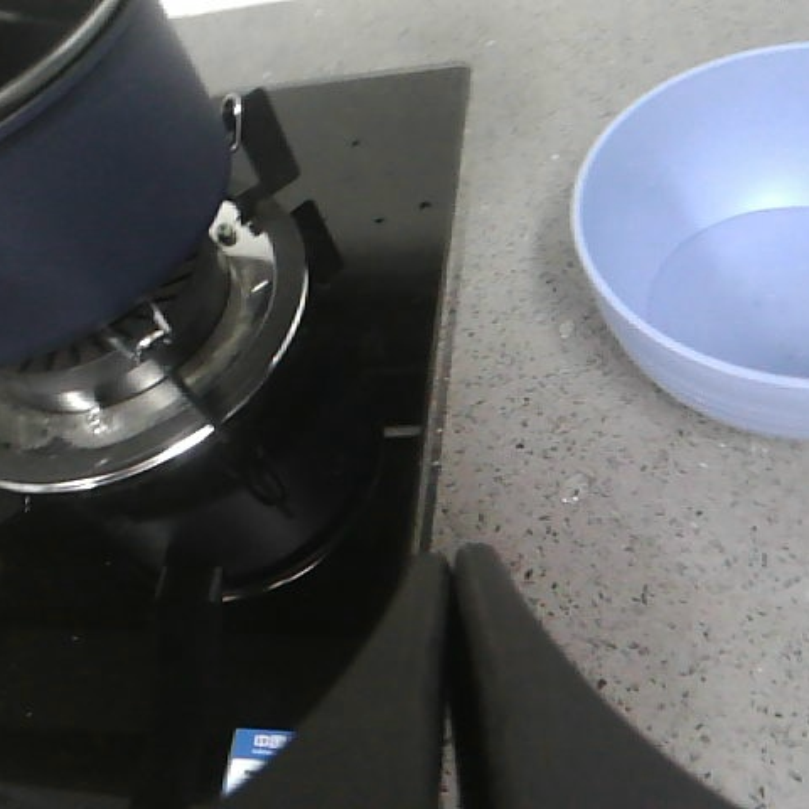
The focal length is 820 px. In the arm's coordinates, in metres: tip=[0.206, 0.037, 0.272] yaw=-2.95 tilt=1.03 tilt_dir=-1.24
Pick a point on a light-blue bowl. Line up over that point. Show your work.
Light-blue bowl: pixel (796, 235)
Going straight down, the gripper lands: below the image
Offset right in the image ≈ 0.107 m
Offset up in the image ≈ 0.195 m
Image right, in the arm's axes = (cos(yaw), sin(yaw)) = (cos(-2.95), sin(-2.95)) = (-0.982, -0.190)
Image up, in the arm's axes = (-sin(yaw), cos(yaw)) = (0.190, -0.982)
Move = offset right · image right + offset up · image up = 0.107 · (-0.982, -0.190) + 0.195 · (0.190, -0.982) = (-0.068, -0.212) m
Target = tip + move = (0.206, 0.037) + (-0.068, -0.212) = (0.138, -0.175) m
Distance to move = √((-0.068)² + (-0.212)²) = 0.223 m
Lined up already (within 0.02 m)? 0.223 ≥ 0.02, so no
